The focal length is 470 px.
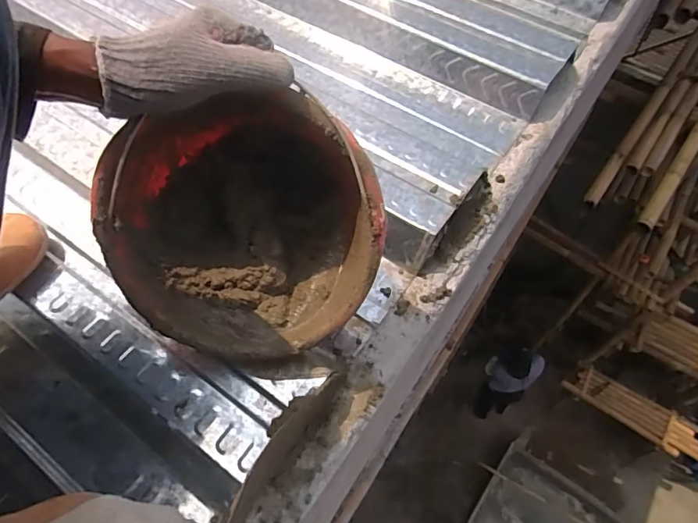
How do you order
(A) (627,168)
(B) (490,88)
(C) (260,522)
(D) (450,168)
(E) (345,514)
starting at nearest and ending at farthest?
(C) (260,522) < (D) (450,168) < (B) (490,88) < (E) (345,514) < (A) (627,168)

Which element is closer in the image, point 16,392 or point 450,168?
point 16,392

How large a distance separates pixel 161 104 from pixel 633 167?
86.33 inches

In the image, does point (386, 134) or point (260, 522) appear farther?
point (386, 134)

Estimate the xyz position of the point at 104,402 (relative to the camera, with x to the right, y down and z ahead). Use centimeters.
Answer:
(-25.4, 14.6, 49.2)

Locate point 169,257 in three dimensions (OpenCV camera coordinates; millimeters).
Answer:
(-175, -4, 464)

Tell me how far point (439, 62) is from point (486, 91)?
3.54 inches

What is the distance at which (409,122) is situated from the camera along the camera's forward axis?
0.72 meters

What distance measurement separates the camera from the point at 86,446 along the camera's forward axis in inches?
18.35

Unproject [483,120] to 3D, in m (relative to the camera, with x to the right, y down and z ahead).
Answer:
(0.205, -0.215, 0.723)

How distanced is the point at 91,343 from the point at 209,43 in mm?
312

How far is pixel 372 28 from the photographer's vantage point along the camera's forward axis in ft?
2.60

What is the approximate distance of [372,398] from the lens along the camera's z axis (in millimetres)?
502

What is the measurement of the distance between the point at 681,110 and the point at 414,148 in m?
2.26

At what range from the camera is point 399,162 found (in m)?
0.61

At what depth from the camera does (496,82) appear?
2.365ft

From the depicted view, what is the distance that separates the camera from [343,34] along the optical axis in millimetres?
815

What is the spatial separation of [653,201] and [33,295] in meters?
2.12

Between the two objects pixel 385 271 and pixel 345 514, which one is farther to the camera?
pixel 345 514

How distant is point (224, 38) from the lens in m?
0.36

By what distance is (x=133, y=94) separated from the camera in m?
0.35

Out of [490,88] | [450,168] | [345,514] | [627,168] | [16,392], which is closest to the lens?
[16,392]

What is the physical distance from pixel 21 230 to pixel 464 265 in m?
0.50
